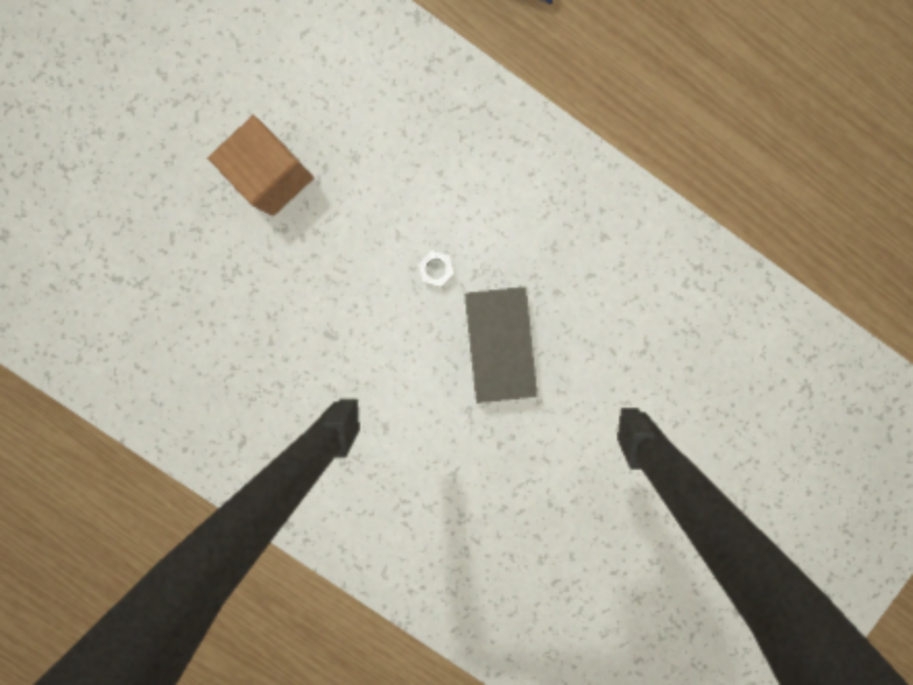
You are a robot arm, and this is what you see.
How far past the fingertips, in the pointing direction, is the block near (261, 166)?
(A) 9 cm (B) 4 cm (C) 6 cm
A
Seen from my wrist camera, is the nut near (435, 257) above or below my line, and how far?
(A) down by 3 cm (B) up by 3 cm
B
left or right for the block near (261, 166)
(A) right (B) left
B
To aim the TCP right at the block near (261, 166), is that up or down in the image?
(A) up (B) down
A
Test item: indicate whether the nut near (435, 257) is located left or right of the gripper.
(A) left (B) right
A
Say whether the spot at (270, 445) is left of the gripper.
(A) No (B) Yes
B
Is the gap between the fingertips and the block near (502, 344) smaller than 5 cm?
(A) No (B) Yes
A
How far is it, along the gripper's heading, from the fingertips to the nut near (435, 257)?
(A) 19 cm (B) 11 cm (C) 34 cm
B
